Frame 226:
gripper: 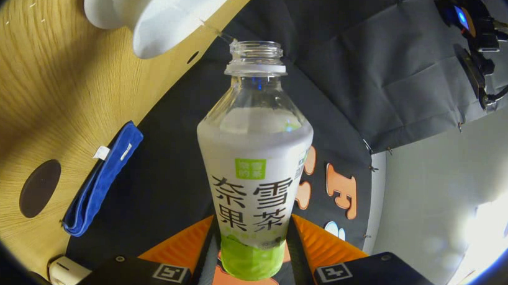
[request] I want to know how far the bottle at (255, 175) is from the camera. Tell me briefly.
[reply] The bottle at (255, 175) sits about 0.08 m away.
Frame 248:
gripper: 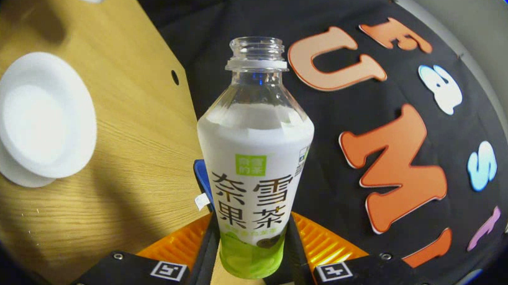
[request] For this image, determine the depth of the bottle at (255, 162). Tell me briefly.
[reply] About 0.08 m.
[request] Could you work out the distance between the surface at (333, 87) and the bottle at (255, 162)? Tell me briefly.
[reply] I'd say 0.54 m.
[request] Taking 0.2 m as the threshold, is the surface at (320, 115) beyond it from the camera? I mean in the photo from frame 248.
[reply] Yes
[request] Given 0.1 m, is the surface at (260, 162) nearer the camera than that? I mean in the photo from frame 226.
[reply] Yes
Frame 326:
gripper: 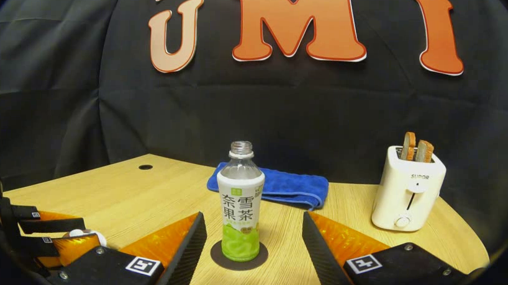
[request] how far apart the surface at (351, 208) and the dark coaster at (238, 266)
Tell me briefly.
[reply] Somewhere around 0.31 m.
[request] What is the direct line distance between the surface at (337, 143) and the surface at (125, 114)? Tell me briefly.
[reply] 0.84 m
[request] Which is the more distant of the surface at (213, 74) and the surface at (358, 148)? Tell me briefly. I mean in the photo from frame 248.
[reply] The surface at (213, 74) sits farther back.
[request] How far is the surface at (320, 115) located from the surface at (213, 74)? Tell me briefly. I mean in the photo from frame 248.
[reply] ~0.36 m
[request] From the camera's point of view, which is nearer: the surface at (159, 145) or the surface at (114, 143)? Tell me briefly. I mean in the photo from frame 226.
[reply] Looks like the surface at (114, 143).
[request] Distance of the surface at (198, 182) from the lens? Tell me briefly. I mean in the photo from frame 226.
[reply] Its depth is about 0.55 m.
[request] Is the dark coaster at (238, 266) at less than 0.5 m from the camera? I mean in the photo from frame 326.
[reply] Yes
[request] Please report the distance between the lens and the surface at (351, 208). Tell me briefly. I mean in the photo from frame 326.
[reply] Approximately 0.42 m.
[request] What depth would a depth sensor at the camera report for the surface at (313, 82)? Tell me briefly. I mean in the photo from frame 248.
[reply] The camera is 0.54 m from the surface at (313, 82).
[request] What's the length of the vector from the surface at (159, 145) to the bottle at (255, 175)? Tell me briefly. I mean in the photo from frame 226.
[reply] ~0.52 m
